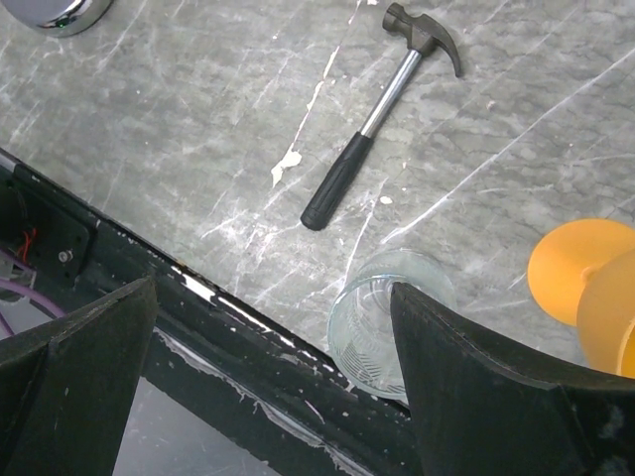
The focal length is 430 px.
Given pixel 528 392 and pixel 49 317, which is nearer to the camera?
pixel 528 392

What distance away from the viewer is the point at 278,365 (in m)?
0.37

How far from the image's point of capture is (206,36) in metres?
0.34

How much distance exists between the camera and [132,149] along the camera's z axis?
14.79 inches

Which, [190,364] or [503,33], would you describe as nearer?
[503,33]

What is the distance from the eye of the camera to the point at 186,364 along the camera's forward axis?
0.39m

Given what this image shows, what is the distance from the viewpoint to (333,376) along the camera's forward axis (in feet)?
1.17

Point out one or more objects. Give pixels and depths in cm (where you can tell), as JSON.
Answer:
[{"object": "small hammer", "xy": [345, 171], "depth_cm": 32.1}, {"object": "clear tumbler", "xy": [376, 316]}]

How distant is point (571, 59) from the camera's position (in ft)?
0.93

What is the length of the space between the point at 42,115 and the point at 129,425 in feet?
1.05

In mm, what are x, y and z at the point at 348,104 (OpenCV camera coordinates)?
(23, -99, 322)

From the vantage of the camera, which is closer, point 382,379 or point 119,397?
point 119,397

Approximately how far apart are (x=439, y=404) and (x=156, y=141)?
1.111 feet

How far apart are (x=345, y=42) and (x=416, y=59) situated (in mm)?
55

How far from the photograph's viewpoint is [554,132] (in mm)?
292

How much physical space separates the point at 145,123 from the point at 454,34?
0.846 feet

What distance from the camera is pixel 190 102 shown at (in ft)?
1.16

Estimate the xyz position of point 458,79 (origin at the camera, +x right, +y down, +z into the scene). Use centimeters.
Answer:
(9.6, -10.9, 30.1)
